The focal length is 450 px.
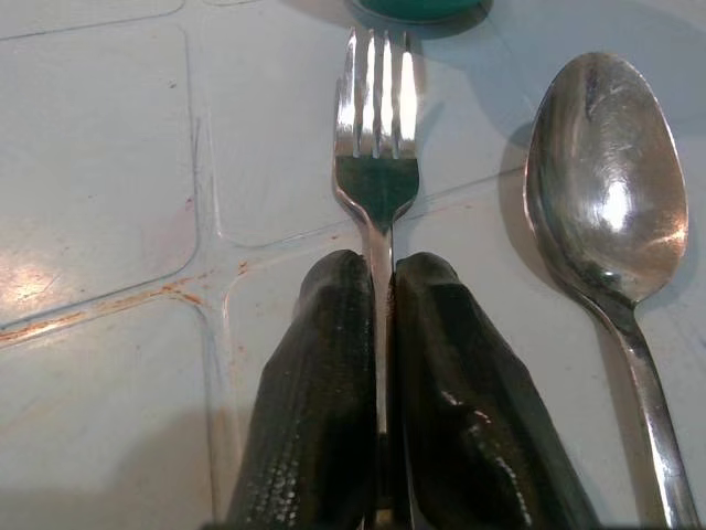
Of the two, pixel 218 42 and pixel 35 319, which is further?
pixel 218 42

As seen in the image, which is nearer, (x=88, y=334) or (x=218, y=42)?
(x=88, y=334)

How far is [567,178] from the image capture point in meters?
0.111

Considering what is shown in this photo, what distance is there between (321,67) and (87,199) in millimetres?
79

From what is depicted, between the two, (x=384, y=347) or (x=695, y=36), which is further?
(x=695, y=36)

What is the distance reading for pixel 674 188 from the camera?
0.108 metres

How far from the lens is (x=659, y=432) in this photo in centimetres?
8.8

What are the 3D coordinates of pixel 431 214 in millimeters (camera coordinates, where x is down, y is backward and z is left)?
(-11, -118, -21)

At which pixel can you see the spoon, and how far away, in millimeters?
(601,211), 108 millimeters

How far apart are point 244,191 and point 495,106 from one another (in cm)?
8.2

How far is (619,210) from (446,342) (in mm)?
70

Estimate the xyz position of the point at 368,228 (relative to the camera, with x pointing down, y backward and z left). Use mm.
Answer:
(-8, -115, -5)

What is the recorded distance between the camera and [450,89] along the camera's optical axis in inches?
5.54

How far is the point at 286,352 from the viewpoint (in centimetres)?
7.0

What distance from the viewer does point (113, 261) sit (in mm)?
108

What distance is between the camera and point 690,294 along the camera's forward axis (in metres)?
0.109

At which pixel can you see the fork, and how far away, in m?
(375, 155), 0.122 m

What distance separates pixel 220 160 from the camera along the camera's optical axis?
0.407ft

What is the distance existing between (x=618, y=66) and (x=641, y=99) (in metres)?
0.011
